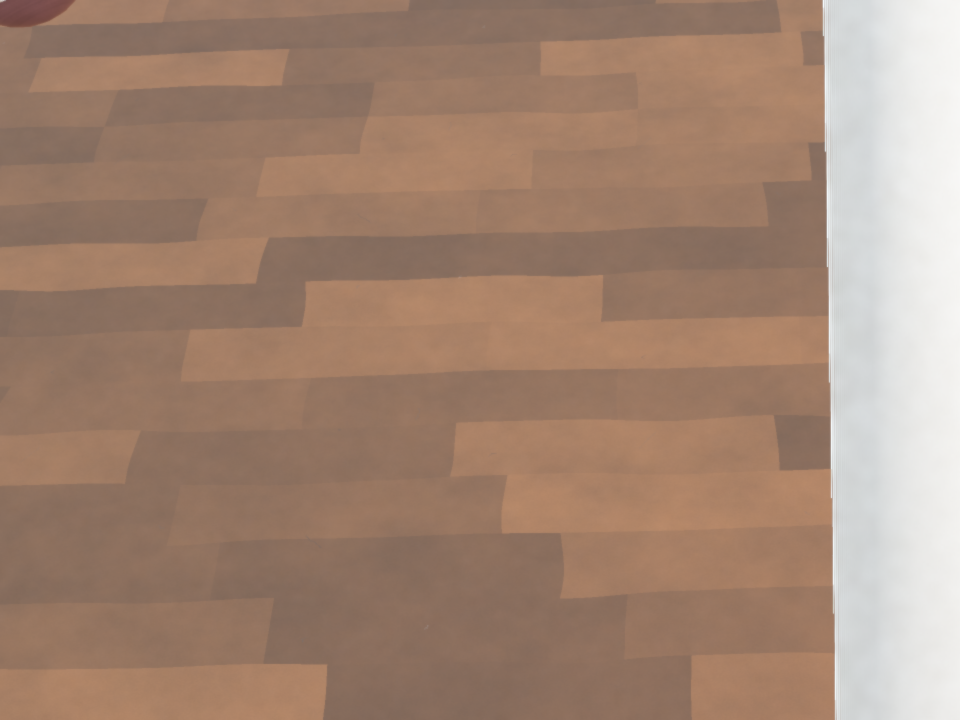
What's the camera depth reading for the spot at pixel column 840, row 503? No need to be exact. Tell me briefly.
Around 94 cm.
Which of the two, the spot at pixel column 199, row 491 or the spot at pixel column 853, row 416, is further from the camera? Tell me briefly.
The spot at pixel column 199, row 491.
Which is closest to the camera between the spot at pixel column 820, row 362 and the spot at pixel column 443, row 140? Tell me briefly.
It's the spot at pixel column 820, row 362.
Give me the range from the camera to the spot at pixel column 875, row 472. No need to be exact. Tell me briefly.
I'd say 91 cm.
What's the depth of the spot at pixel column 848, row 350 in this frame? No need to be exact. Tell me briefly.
Maybe 90 cm.
